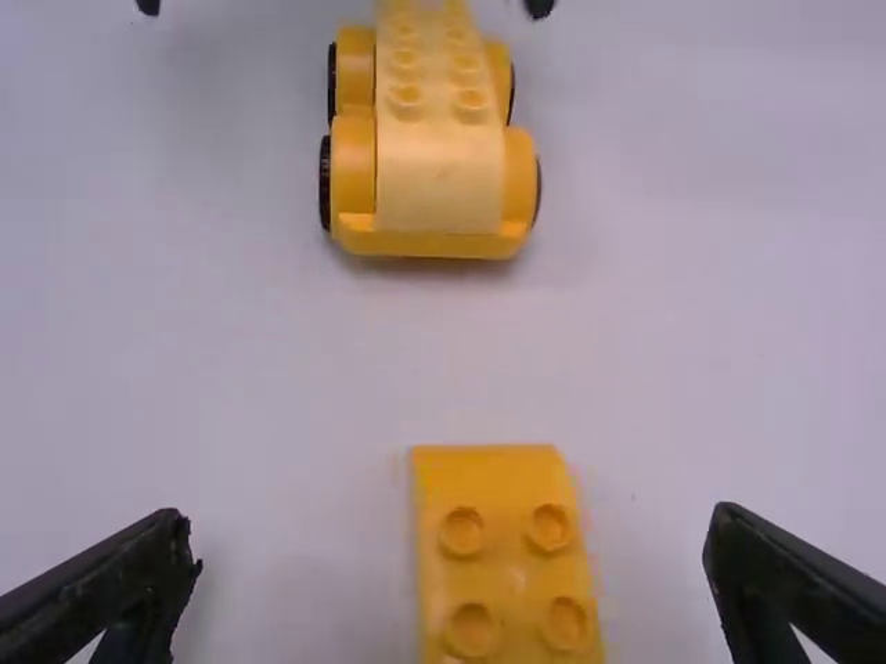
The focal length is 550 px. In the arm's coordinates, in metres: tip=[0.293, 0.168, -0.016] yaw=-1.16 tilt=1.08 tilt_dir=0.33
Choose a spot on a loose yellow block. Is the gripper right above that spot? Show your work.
Loose yellow block: at (505, 555)
Where the gripper would land: (446, 542)
Error right in the picture ≈ 0.011 m
Error up in the picture ≈ -0.002 m
Picture right, in the arm's axes = (cos(yaw), sin(yaw)) = (cos(-1.16), sin(-1.16)) = (0.399, -0.917)
Picture up, in the arm's axes = (-sin(yaw), cos(yaw)) = (0.917, 0.399)
Move = error right × picture right + error up × picture up = 0.011 × (0.399, -0.917) + (-0.002) × (0.917, 0.399) = (0.003, -0.011) m
Goal = tip + move = (0.293, 0.168) + (0.003, -0.011) = (0.296, 0.157) m
Length of the move = √(0.003² + (-0.011)²) = 0.011 m
Lined up (within 0.02 m)? 0.011 < 0.02, so yes
